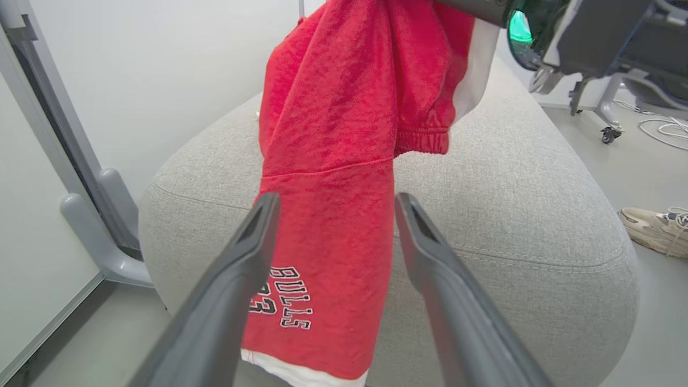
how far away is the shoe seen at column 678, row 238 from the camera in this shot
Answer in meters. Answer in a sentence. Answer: The range from the camera to the shoe seen at column 678, row 238 is 0.647 meters.
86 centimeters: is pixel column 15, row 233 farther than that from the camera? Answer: No
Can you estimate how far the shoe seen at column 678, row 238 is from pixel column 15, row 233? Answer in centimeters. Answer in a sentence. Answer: The direct distance between pixel column 15, row 233 and the shoe seen at column 678, row 238 works out to 125.2 centimeters.
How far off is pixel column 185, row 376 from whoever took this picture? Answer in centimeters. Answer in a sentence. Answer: In camera coordinates, pixel column 185, row 376 has a depth of 5.5 centimeters.
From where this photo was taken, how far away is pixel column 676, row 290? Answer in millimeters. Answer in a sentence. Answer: From where the picture was taken, pixel column 676, row 290 is about 589 millimeters away.
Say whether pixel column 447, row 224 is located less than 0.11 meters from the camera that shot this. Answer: No
